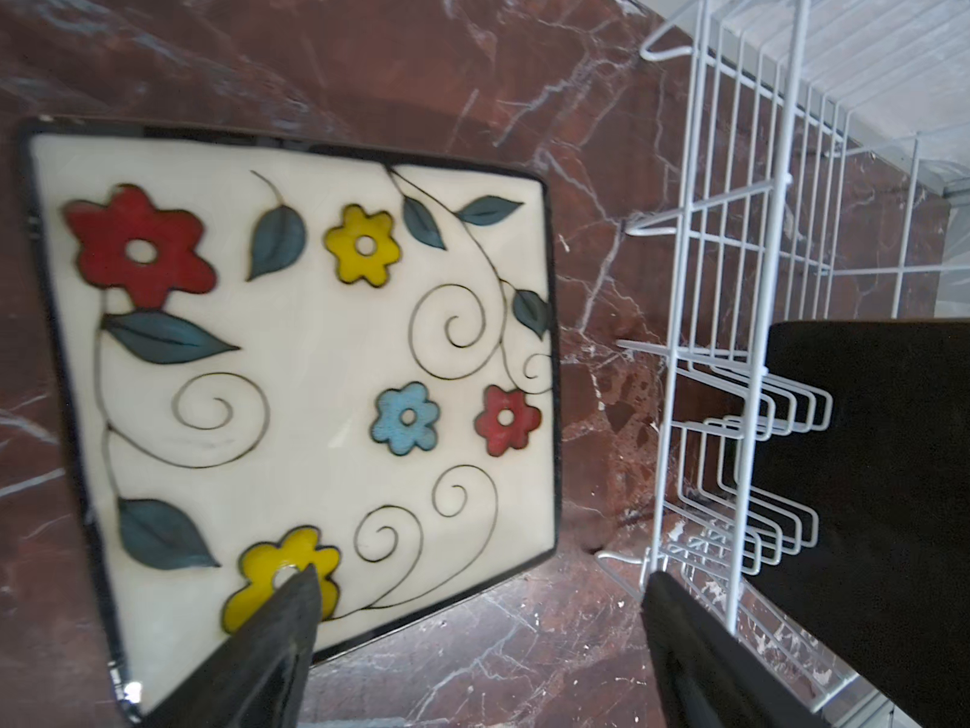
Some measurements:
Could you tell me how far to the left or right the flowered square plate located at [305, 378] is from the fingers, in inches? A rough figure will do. left by 3 in
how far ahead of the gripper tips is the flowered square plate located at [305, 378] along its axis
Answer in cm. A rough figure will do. 10 cm
